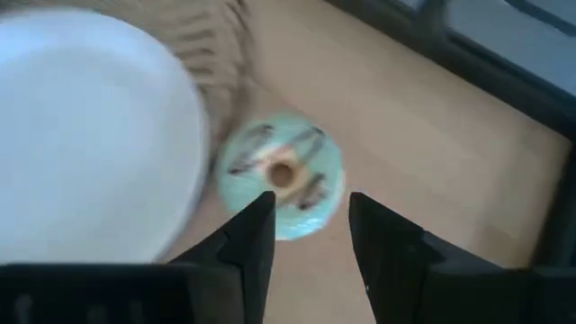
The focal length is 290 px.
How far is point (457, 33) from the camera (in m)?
0.228
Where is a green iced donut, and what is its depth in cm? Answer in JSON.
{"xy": [281, 175], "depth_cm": 18.4}
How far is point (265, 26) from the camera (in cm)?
23.8
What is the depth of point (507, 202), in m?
0.220
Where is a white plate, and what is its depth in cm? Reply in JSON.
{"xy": [90, 143], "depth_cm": 19.5}
